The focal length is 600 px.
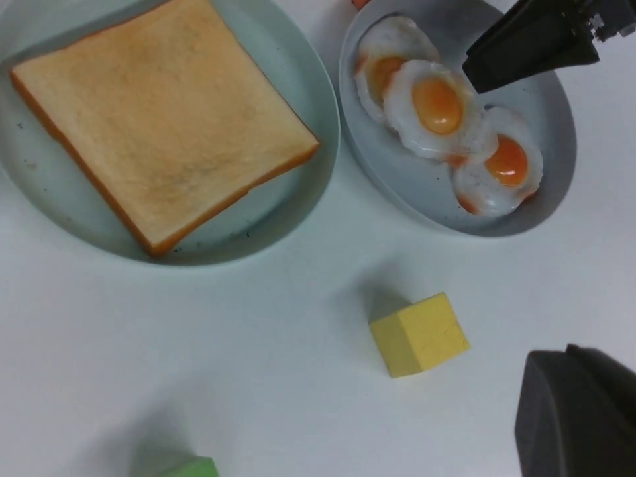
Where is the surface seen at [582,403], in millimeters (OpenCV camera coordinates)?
(42, 27, 95)

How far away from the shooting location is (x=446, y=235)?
15.23 inches

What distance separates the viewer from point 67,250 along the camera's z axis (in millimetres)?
303

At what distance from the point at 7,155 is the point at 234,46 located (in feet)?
0.442

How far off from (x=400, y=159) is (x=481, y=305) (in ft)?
0.352

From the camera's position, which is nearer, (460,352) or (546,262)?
(460,352)

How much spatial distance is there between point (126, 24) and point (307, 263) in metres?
0.162

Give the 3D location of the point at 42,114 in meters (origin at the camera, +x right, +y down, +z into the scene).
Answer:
(-0.136, -0.061, 0.300)

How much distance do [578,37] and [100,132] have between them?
0.877 feet

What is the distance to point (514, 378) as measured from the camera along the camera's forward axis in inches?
14.64

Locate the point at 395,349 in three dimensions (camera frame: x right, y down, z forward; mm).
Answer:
(43, 62, 333)

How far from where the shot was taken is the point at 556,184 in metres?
0.419

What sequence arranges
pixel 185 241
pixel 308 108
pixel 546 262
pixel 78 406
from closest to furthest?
1. pixel 78 406
2. pixel 185 241
3. pixel 308 108
4. pixel 546 262

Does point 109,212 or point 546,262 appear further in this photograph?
point 546,262

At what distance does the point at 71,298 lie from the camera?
297 millimetres

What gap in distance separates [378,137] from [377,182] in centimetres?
3.9

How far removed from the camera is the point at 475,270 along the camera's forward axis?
15.21 inches

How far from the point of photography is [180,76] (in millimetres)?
326

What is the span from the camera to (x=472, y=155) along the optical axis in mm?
403

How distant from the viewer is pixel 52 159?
0.307m

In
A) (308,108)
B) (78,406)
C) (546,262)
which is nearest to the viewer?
(78,406)

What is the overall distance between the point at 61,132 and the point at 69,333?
9.8 cm

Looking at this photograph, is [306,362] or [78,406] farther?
[306,362]
